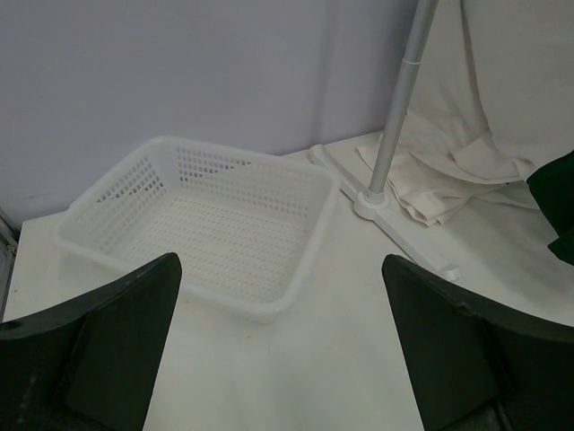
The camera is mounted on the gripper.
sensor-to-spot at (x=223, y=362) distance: 43.5cm.
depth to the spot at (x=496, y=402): 7.2cm.
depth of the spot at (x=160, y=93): 56.3cm.
